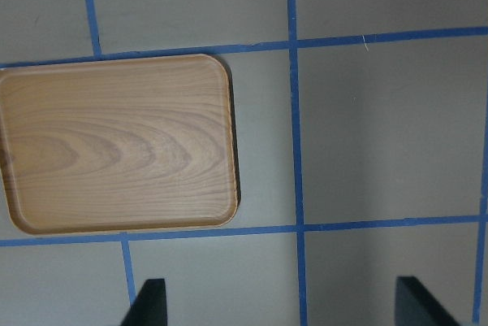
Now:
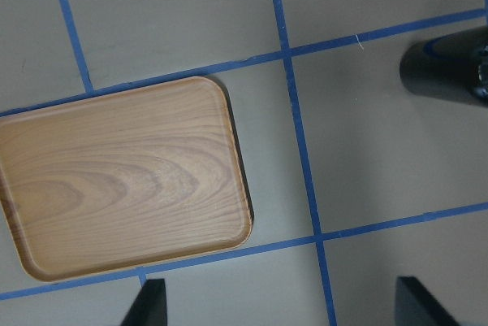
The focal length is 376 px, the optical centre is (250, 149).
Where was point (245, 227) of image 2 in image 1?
[231, 207]
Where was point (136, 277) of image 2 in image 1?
[119, 242]
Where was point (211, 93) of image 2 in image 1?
[215, 72]
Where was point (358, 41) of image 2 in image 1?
[364, 41]
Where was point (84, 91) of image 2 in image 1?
[92, 54]
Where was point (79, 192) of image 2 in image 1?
[75, 152]
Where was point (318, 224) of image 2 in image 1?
[302, 215]
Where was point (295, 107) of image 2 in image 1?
[294, 98]
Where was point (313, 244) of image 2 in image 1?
[294, 233]
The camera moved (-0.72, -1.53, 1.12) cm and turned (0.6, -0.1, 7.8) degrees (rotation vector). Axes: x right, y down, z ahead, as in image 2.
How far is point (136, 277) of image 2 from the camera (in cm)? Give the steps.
In image 1: (119, 242)
Lens distortion: small
Without the rotation = (119, 242) rotated by (-0.6, 0.1, -7.8) degrees = (133, 263)
Shift in y = 263 - 277 = -14 px
Pixels from centre = 263 - 149 = 114 px
Depth = (focal length * move down - pixels from centre * move ahead) / shift = (376 * (-1.53) - 114 * 1.12) / (-14) = (-575.28 - 127.68) / (-14) = -702.96 / (-14) = 50.2 cm
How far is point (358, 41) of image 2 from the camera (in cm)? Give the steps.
In image 1: (364, 41)
Lens distortion: small
Without the rotation = (364, 41) rotated by (-0.6, 0.1, -7.8) degrees = (349, 31)
Shift in y = 31 - 41 = -10 px
Pixels from centre = 31 - 149 = -118 px
Depth = (focal length * move down - pixels from centre * move ahead) / shift = (376 * (-1.53) - (-118) * 1.12) / (-10) = (-575.28 - (-132.16)) / (-10) = -443.12 / (-10) = 44.3 cm
